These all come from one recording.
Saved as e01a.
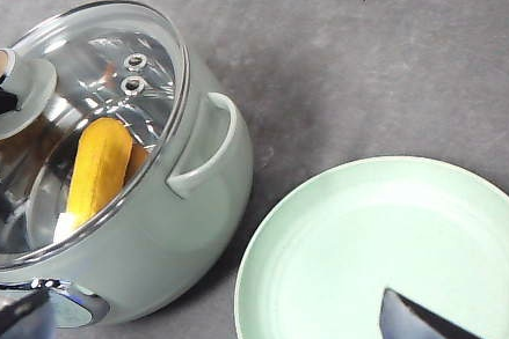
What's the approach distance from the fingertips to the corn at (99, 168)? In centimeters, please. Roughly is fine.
Still 28 cm.
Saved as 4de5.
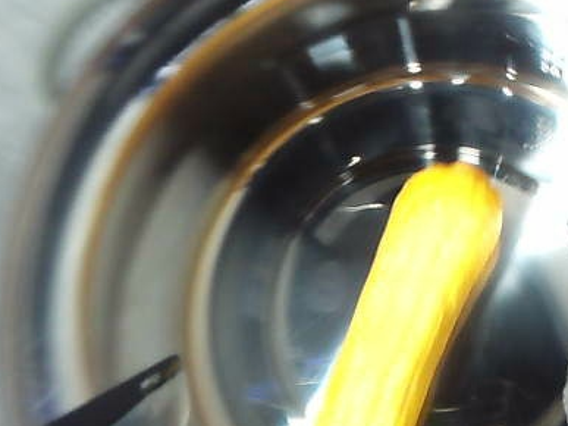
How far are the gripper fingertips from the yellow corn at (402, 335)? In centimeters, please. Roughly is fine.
About 8 cm from the yellow corn at (402, 335).
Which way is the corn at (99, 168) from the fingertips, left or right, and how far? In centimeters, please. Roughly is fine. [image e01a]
About 9 cm to the left, I think.
